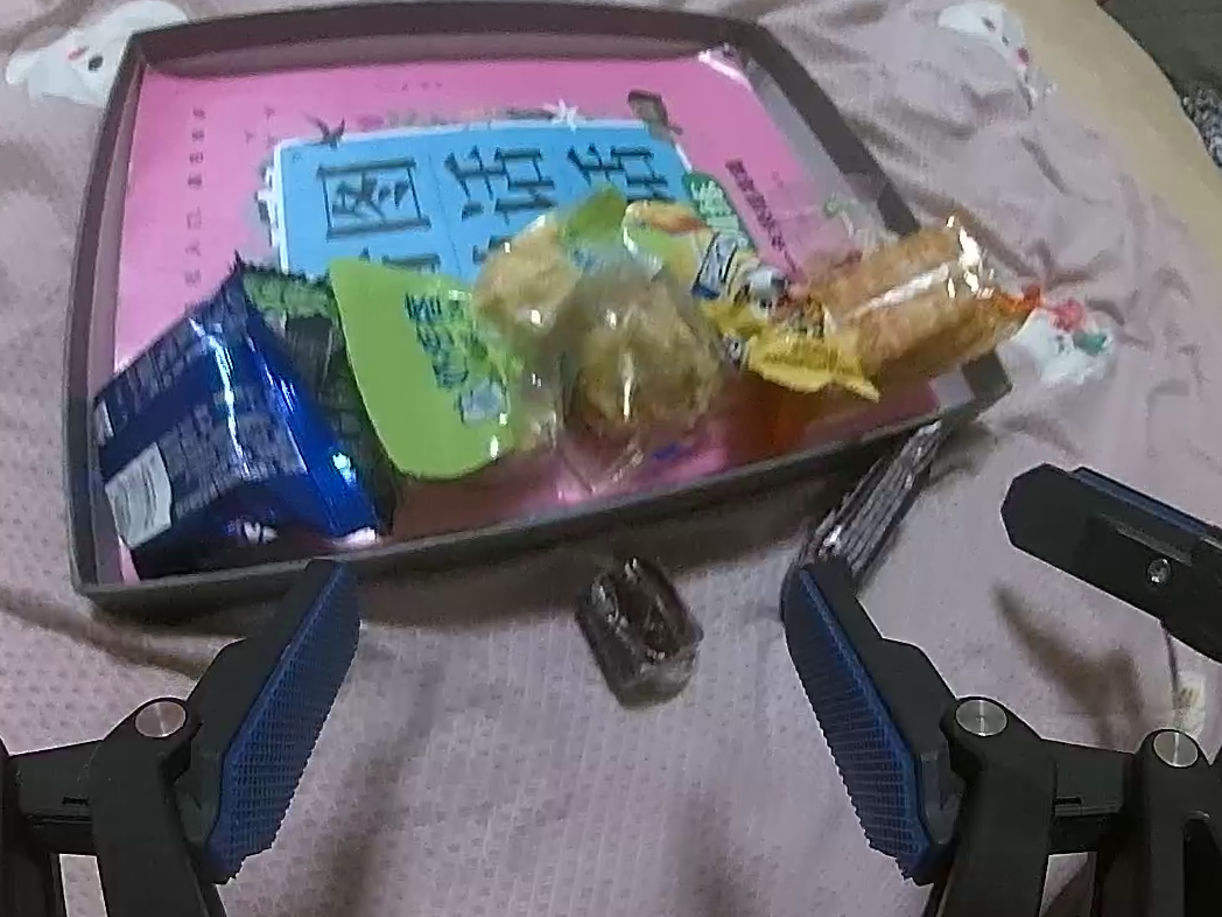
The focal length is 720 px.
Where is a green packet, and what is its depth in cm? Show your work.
Pixel: (454, 401)
Edges: (359, 384), (493, 331)
Span in pixels = √((493 − 359)² + (384 − 331)²) = 144 px
Physical span ≈ 3.6 cm
Depth = focal length × physical span ÷ span in pixels = 720 × 3.6 ÷ 144 = 18.0 cm
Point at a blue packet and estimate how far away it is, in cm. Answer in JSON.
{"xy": [215, 449], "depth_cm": 14.1}
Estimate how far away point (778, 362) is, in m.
0.191
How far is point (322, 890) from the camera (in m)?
0.133
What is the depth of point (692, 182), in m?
0.291
